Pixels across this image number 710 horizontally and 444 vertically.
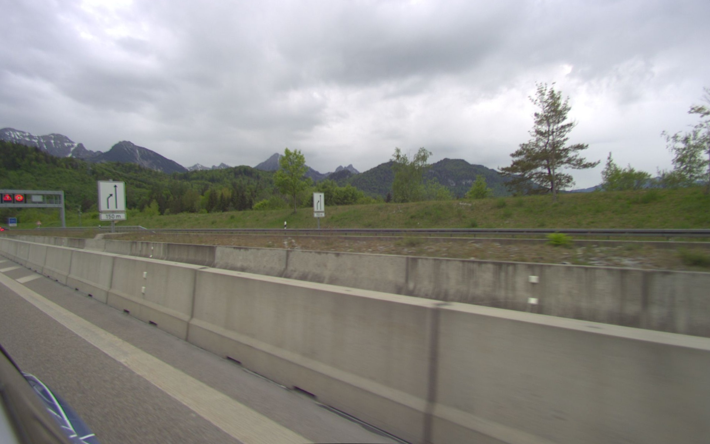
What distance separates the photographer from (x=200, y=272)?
1165cm

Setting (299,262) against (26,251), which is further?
(26,251)

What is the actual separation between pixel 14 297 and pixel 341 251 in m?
7.17

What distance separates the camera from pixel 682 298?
14.5 ft

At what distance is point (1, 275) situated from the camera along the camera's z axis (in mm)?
11888

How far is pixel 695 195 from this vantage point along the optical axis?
20.1 metres

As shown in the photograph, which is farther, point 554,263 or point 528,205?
point 528,205

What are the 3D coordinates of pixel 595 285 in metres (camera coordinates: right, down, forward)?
(3.32, 0.85, 4.98)

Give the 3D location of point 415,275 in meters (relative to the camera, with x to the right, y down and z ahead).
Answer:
(1.21, 0.98, 6.75)

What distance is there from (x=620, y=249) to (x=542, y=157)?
26.1 m

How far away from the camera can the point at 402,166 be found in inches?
1494

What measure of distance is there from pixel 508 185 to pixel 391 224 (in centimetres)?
1185

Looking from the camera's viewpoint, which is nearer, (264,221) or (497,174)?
(497,174)

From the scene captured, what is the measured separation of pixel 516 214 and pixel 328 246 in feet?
64.0

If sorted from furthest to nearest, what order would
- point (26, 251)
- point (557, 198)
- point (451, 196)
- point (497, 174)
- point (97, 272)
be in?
point (451, 196)
point (497, 174)
point (557, 198)
point (26, 251)
point (97, 272)

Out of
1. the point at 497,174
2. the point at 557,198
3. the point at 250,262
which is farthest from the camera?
the point at 497,174

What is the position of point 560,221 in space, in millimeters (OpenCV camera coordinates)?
(12515, 31, 21890)

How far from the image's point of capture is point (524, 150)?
3179cm

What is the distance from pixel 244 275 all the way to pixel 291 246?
4.87 feet

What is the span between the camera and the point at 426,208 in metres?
30.1

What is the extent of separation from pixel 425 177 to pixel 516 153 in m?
9.17

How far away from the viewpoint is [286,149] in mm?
40965

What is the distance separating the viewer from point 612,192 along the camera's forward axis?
78.4 feet
